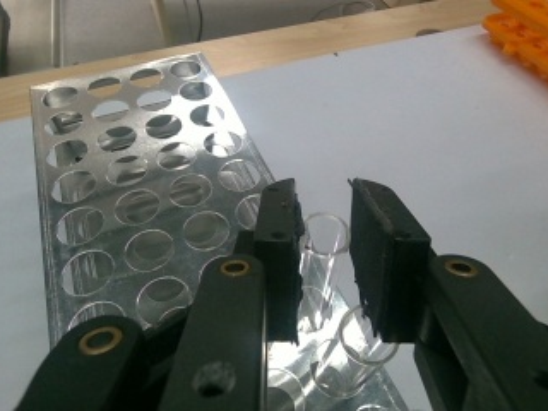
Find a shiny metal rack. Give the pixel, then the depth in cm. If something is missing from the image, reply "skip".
(119,197), 16.6 cm
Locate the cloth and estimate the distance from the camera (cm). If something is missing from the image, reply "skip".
skip
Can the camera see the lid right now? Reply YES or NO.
NO.
